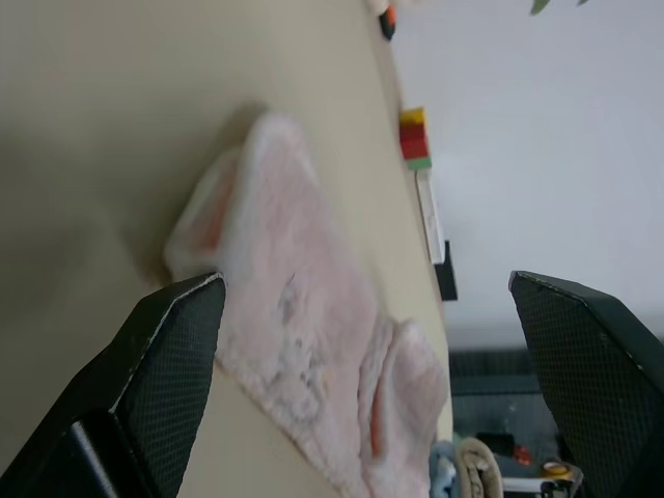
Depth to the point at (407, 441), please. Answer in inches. 11.7 inches from the camera.
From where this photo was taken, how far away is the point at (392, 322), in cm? 32.5 centimetres.
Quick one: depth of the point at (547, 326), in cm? Depth: 8.5 centimetres.
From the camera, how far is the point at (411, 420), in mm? About 311 millimetres from the camera.
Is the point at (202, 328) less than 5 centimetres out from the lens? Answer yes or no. No
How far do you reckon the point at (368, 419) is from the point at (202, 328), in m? That's roughly 0.200 metres.
